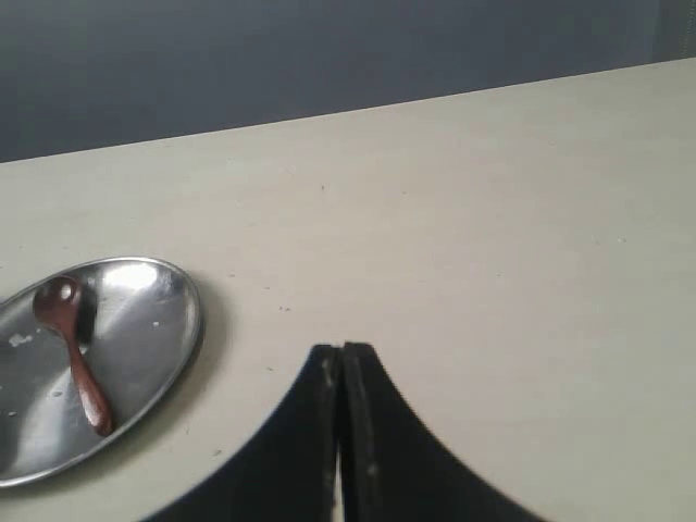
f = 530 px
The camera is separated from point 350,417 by 9.0 centimeters.
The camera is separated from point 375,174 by 55.1 centimeters.
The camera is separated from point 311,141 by 63.5 centimeters.
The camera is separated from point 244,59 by 84.7 centimeters.
